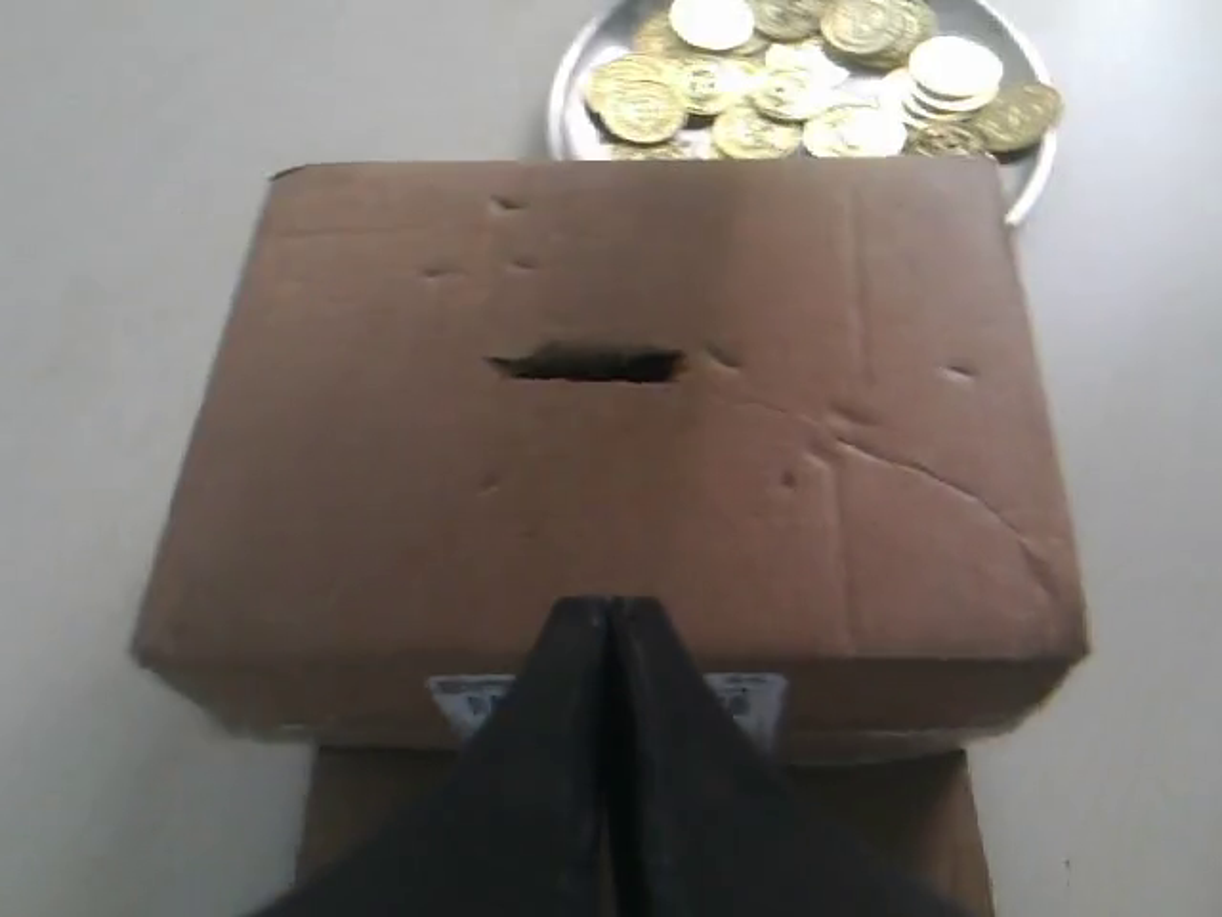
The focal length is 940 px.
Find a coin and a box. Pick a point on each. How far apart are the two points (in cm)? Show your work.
Coin: at (1024, 113), depth ~ 38.4 cm
Box: at (736, 392), depth ~ 21.7 cm
Gap across the image ~ 18.1 cm
Depth gap = 38.4 - 21.7 = 16.7 cm
Straight-line distance = sqrt(gap across the image**2 + depth gap**2) = sqrt(18.1**2 + 16.7**2) = 24.6 cm
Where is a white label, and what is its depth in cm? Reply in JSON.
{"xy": [753, 696], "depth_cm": 20.1}
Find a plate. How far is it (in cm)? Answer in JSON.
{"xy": [575, 138], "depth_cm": 39.7}
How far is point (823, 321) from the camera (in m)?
0.23
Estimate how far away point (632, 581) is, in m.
0.20
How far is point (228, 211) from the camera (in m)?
0.39
